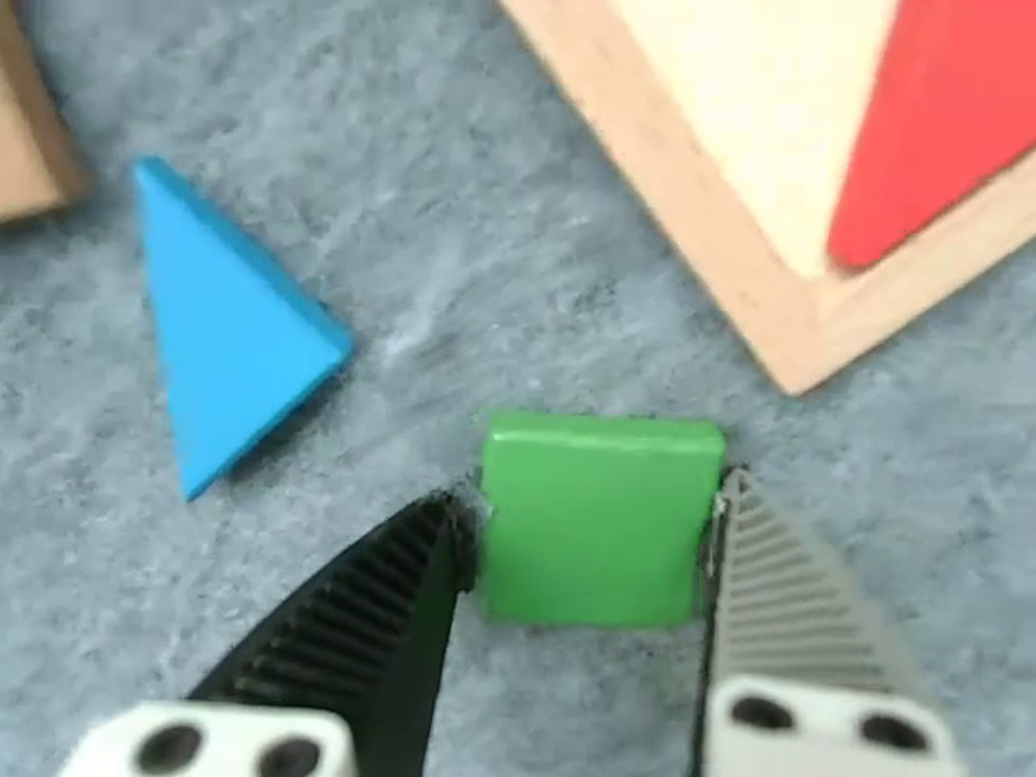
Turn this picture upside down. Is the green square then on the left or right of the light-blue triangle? left
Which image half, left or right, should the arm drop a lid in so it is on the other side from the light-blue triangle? right
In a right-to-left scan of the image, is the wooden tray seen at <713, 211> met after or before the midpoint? before
